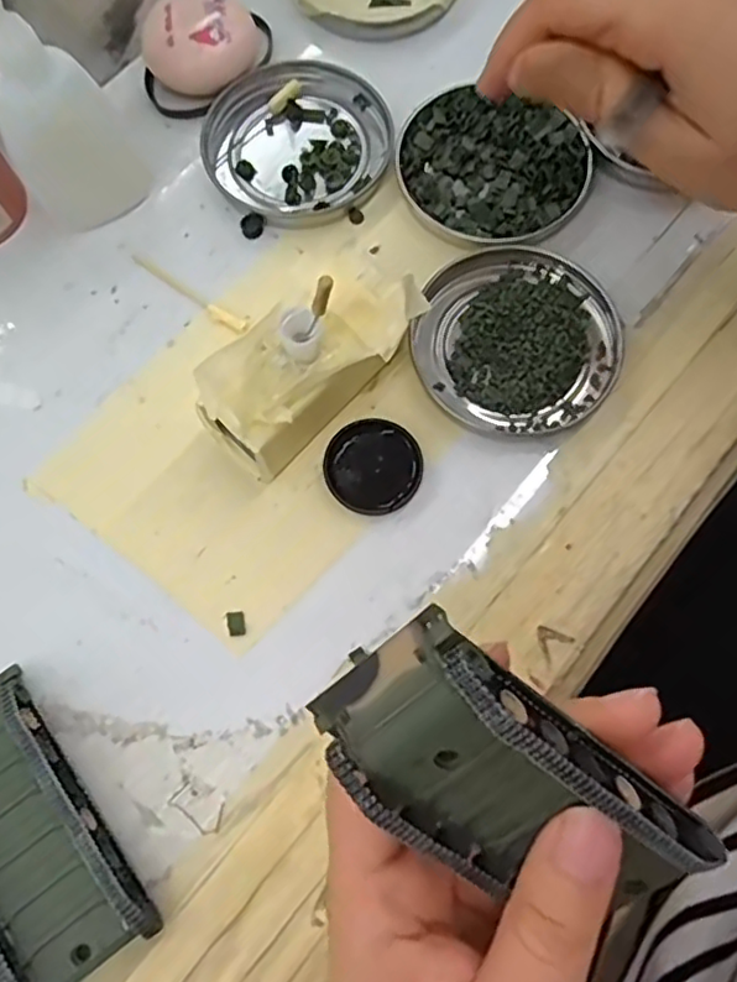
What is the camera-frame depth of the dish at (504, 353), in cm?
27.9
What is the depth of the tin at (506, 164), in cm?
30.0
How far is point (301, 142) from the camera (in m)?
0.304
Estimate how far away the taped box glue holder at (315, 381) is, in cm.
25.8
